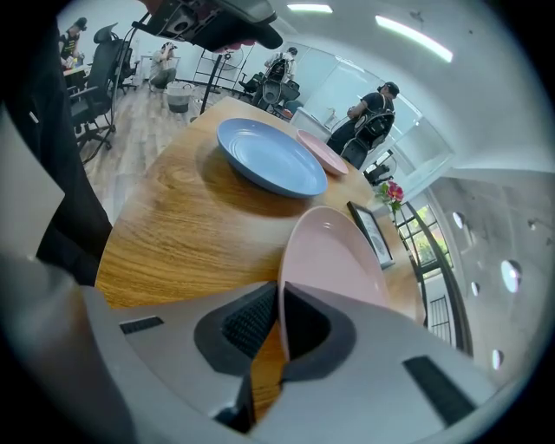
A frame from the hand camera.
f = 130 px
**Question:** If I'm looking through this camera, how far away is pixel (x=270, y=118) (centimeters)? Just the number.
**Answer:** 46.8

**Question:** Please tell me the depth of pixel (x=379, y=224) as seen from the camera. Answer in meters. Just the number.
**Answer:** 0.430

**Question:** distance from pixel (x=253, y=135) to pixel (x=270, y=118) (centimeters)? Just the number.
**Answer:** 30.4

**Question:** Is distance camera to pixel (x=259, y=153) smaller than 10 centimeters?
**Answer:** No.

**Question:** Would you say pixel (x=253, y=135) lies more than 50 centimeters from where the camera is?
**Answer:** No.

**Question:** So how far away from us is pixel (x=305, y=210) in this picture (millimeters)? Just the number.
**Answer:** 234

